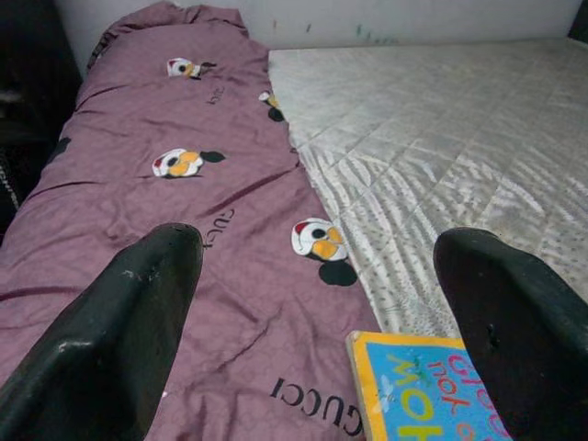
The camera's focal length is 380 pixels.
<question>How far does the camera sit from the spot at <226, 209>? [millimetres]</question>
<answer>578 millimetres</answer>
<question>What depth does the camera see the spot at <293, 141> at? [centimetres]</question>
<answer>79.2 centimetres</answer>
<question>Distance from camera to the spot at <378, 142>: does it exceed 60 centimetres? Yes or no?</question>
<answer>yes</answer>
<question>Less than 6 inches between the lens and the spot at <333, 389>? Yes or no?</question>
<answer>no</answer>
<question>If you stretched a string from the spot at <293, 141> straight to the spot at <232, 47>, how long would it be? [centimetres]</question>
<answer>46.7 centimetres</answer>
